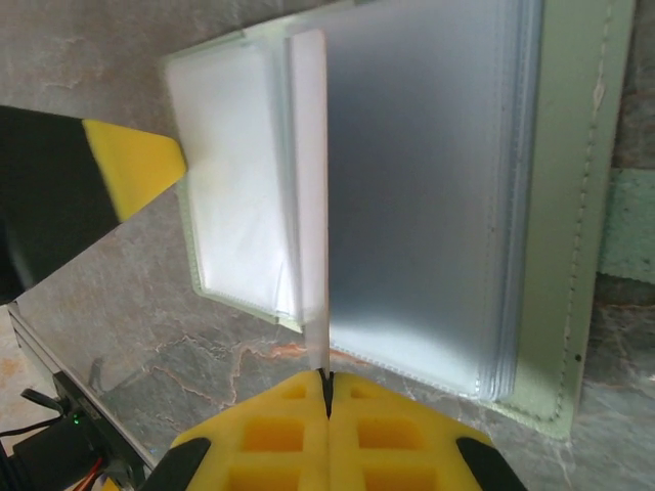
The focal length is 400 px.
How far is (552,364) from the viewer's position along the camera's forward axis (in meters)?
0.09

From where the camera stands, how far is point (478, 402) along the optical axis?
0.365 feet

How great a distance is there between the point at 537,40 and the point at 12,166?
0.462ft

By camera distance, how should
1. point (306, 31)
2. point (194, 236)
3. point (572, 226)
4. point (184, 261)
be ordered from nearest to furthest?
point (572, 226), point (306, 31), point (194, 236), point (184, 261)

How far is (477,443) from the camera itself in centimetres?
6.1

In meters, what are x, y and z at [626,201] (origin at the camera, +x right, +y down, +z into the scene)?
(0.058, -0.008, 0.078)

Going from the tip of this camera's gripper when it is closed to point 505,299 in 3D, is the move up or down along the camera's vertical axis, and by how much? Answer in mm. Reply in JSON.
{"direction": "up", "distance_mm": 21}

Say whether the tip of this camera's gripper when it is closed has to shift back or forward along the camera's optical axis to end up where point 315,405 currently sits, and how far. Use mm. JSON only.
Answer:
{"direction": "back", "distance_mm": 20}

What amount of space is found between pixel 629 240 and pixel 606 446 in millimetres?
50

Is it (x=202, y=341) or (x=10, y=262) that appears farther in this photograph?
(x=202, y=341)

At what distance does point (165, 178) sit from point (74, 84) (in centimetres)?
13.3

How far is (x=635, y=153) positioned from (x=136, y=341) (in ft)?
0.96

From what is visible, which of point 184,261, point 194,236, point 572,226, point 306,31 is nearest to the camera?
point 572,226

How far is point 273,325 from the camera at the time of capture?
0.542ft

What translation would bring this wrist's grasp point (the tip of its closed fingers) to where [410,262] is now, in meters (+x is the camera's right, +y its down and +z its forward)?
(0.022, -0.030, 0.018)

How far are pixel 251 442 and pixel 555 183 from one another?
7.9 cm

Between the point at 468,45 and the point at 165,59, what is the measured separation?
13.0 cm

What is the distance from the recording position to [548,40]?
79mm

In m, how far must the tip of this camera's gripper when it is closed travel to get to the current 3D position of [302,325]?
0.06

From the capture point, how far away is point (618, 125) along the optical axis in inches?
2.96

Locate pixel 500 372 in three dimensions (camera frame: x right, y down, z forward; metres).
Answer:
(0.044, 0.034, 0.103)

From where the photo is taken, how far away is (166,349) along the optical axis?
0.25m

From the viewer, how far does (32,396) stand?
1.409ft

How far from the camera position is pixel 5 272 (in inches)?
4.75

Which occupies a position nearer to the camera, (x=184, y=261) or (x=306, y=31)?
(x=306, y=31)

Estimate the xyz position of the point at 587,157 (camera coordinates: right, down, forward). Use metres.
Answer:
(0.052, -0.017, 0.080)

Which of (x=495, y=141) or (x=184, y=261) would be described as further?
(x=184, y=261)
